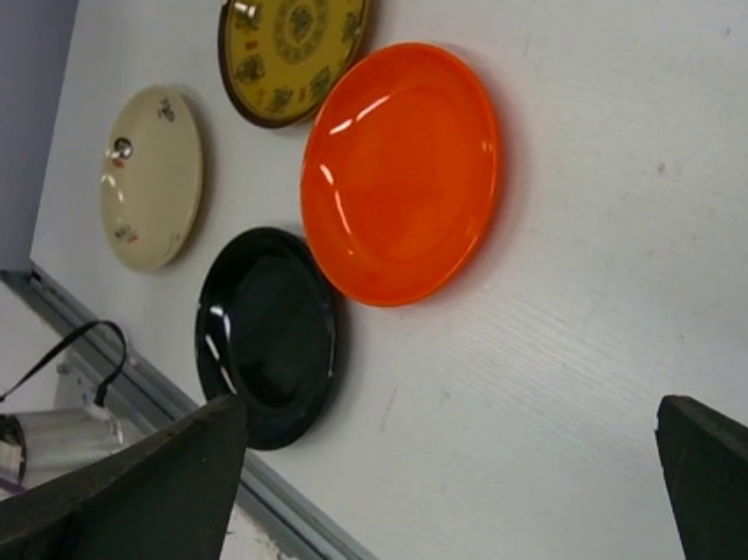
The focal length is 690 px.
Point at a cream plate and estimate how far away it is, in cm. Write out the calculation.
Position in the image: (153, 155)
Opposite edges: (143, 271), (160, 86)
Size in the image = √((160 − 143)² + (271 − 86)²) = 186 px
Physical size ≈ 15.0 cm
Distance = focal length × physical size ÷ size in the image = 690 × 15.0 ÷ 186 = 55.6 cm
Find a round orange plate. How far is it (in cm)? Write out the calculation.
Position in the image: (399, 186)
Opposite edges: (400, 44), (400, 304)
Size in the image = 304 − 44 = 260 px
Physical size ≈ 14.7 cm
Distance = focal length × physical size ÷ size in the image = 690 × 14.7 ÷ 260 = 39.0 cm
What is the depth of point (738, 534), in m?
0.107
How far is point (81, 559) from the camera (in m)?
0.084
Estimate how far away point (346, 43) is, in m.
0.432
